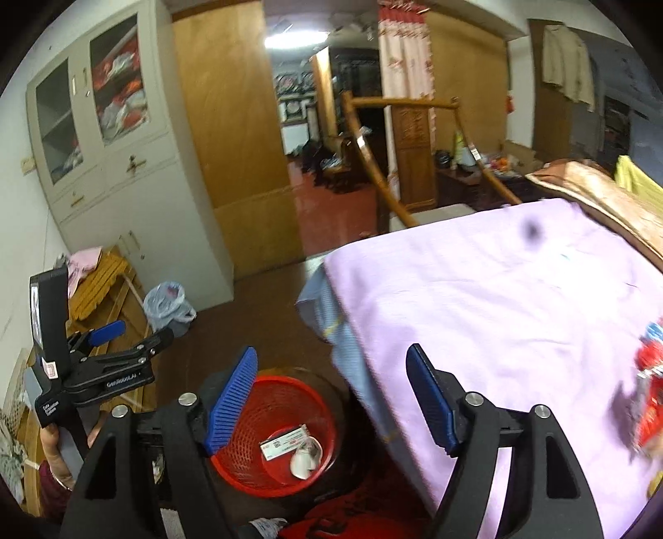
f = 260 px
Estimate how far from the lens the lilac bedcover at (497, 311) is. Approx. 22.2 centimetres
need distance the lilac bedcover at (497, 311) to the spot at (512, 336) Approx. 3.4 centimetres
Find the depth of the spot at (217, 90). Approx. 100.8 centimetres
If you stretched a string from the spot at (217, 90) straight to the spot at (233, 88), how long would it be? Approx. 9.1 centimetres
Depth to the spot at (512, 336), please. Approx. 19.7 centimetres
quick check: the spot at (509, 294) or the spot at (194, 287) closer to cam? The spot at (509, 294)
